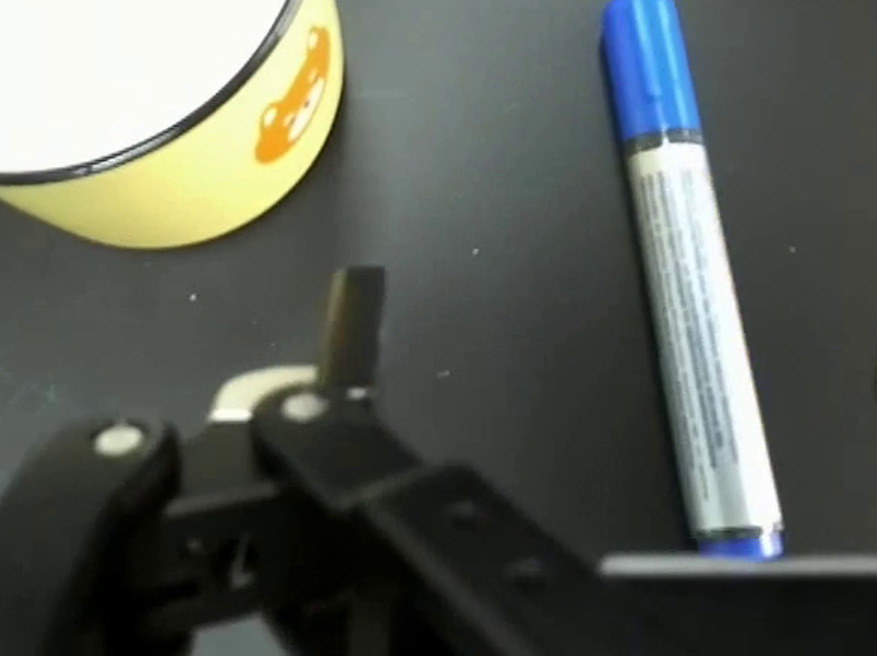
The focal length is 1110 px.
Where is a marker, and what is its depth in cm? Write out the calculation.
Position in the image: (651, 88)
Edges: (646, 284), (730, 267)
Span in pixels = sqrt((730 - 646)**2 + (284 - 267)**2) = 86 px
Actual span ~ 1.9 cm
Distance from the camera = focal length * actual span / span in pixels = 1110 * 1.9 / 86 = 24.5 cm
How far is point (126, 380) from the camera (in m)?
0.252
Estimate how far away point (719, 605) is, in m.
0.092
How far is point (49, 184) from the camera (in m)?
0.172
